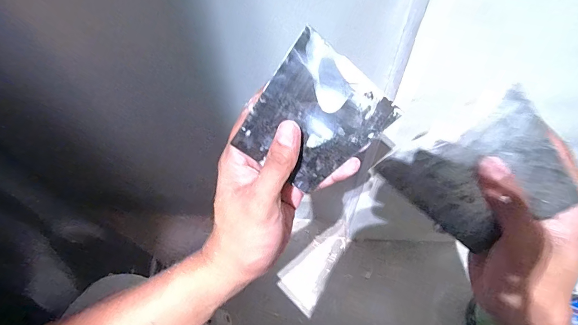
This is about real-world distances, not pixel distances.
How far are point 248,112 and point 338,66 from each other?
7.1 centimetres

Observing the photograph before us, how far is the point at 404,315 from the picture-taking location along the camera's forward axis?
809 mm

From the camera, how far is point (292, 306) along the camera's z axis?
2.648 ft

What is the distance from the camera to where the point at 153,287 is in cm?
27.6

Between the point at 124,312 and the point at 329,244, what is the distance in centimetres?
65.3

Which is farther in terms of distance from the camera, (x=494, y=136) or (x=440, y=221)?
(x=440, y=221)

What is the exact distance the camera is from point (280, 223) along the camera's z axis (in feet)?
0.833

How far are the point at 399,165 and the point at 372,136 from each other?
0.098 ft

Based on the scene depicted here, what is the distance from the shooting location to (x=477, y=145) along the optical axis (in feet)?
0.789

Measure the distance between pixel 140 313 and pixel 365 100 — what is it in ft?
0.780

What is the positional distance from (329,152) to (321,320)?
0.650 m

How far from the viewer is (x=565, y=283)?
0.741ft

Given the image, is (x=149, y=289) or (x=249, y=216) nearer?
(x=249, y=216)

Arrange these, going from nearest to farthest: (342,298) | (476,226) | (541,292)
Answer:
(541,292), (476,226), (342,298)

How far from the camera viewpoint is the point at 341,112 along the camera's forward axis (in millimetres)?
255

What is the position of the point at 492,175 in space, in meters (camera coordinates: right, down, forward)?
(0.136, 0.009, 0.231)

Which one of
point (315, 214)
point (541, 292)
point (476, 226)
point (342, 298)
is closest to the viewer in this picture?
point (541, 292)

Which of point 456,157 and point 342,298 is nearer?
point 456,157

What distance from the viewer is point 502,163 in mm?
229

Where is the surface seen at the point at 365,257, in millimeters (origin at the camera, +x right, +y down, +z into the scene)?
(192, 240, 867)

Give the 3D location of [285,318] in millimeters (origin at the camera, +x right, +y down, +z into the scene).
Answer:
(-7, 360, 795)

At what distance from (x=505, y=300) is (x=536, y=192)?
7.6 cm

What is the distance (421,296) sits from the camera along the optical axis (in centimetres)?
82.0
